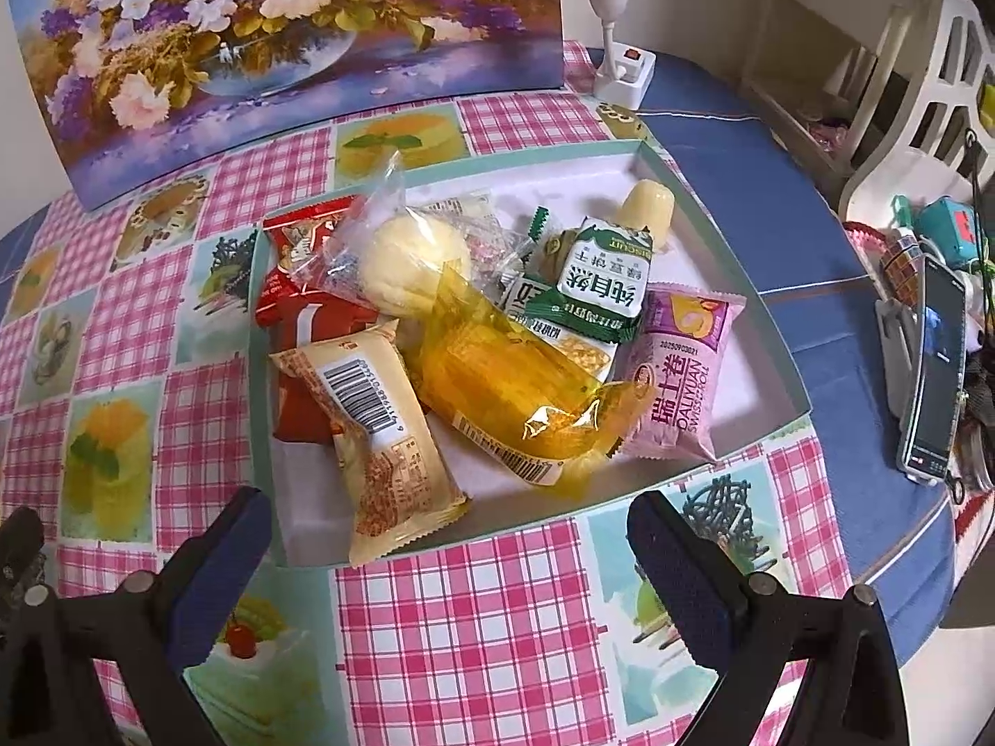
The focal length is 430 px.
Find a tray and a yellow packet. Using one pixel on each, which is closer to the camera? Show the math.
Tray: at (584, 178), depth ≈ 29.0 cm
Yellow packet: at (495, 379), depth ≈ 17.0 cm
Comparison: 17.0 < 29.0
Closer to the camera: yellow packet
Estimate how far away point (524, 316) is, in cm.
20.0
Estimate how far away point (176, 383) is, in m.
0.250
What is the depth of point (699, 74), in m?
0.381
